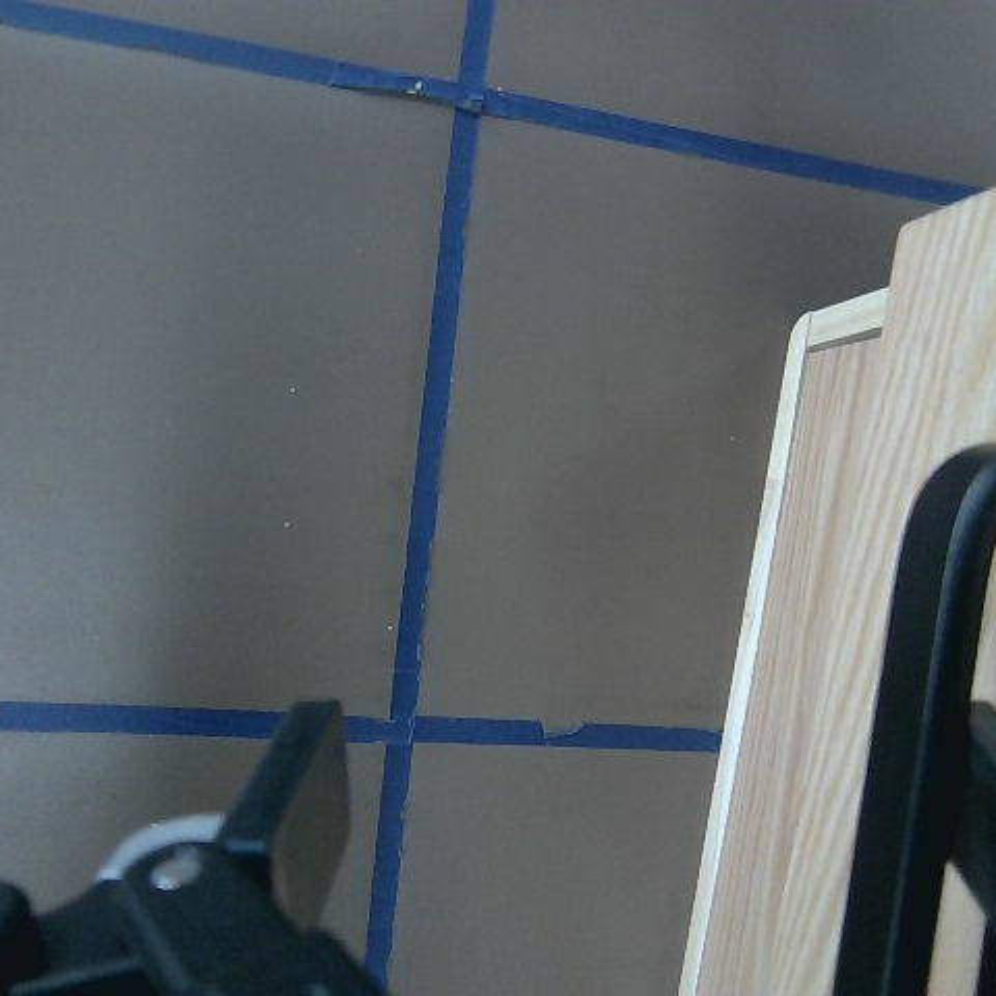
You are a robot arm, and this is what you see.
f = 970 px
left-right and up-down from the gripper's centerline to the handle at x=914, y=729 (cm; positive means left and up): (-3.7, 1.2)
distance camera to the handle at x=914, y=729 (cm): 13.3
